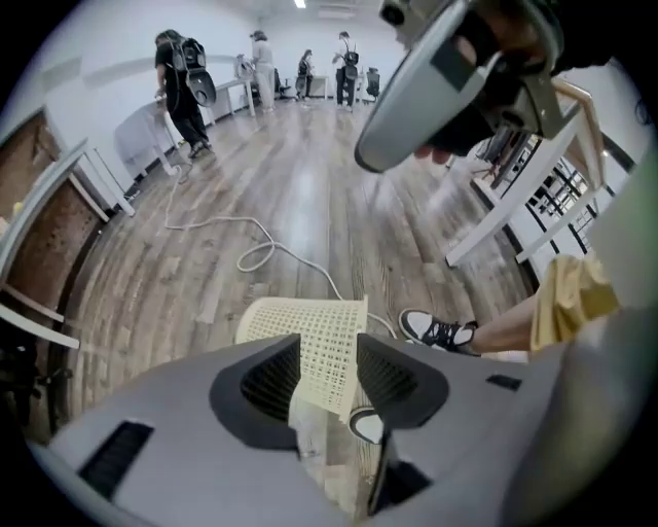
Depth to point column 216, row 322, please. Approx. 439 millimetres.
Camera-wise, point column 289, row 165 or point column 204, row 139, which is closer? Point column 289, row 165.
If I'm looking through this camera, how far away is point column 320, row 162? Approx. 991 millimetres.
does point column 250, row 252 sit closer to the lens than point column 230, row 205 does
(Y/N) Y.
If I drew a straight line from point column 320, row 162 to point column 204, row 139, how long would it be? Approx. 1501 millimetres.
camera to point column 236, row 183 distance pls Approx. 841 millimetres.
